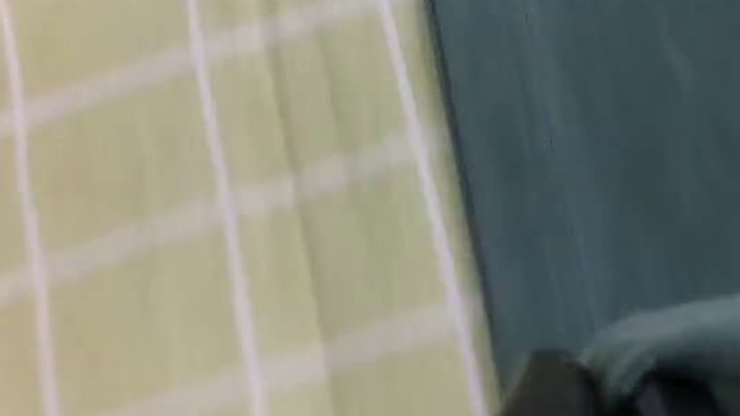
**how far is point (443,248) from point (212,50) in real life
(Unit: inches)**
3.1 in

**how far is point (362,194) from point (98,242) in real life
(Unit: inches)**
2.5 in

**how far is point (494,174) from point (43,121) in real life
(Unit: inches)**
4.5 in

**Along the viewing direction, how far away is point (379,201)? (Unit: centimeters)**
29.0 cm

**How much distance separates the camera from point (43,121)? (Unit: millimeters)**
323 mm

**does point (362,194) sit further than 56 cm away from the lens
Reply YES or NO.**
NO

